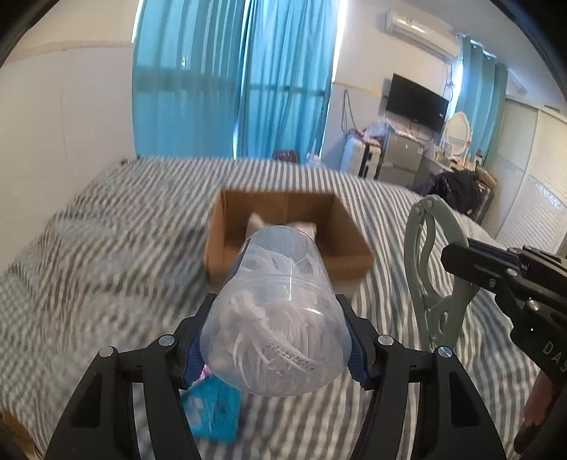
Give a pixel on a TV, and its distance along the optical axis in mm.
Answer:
column 415, row 103, 1505 mm
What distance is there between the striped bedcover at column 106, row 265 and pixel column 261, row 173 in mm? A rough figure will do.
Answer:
It comes to 472 mm.
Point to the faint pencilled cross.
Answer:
This photo doesn't show any faint pencilled cross.
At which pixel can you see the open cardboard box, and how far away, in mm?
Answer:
column 340, row 230, 359 mm
